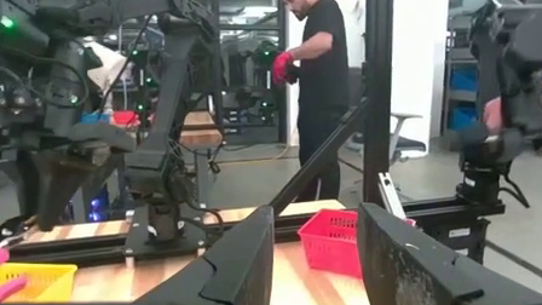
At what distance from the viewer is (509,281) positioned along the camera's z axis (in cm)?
6.3

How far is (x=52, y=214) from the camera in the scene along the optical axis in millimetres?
396

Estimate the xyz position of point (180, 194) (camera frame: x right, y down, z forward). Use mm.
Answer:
(-139, 64, 610)

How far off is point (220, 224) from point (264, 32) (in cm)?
403.0

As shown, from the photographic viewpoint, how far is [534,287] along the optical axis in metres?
1.98

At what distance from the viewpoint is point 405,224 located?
0.09 metres

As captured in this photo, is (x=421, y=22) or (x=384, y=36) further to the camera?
(x=421, y=22)

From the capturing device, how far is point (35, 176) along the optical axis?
400 mm

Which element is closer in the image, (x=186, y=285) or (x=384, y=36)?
(x=186, y=285)

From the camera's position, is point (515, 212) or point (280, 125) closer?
point (515, 212)

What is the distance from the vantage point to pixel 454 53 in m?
4.36

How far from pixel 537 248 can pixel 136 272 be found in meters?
2.63

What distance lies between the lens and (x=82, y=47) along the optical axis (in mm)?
452

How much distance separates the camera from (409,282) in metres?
0.07

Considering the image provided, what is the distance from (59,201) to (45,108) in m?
0.10

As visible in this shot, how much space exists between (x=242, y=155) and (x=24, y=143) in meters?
4.07

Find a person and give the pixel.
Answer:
(316, 52)

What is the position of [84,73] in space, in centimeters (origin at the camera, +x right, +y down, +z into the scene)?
(-20.8, -8.8, 44.2)
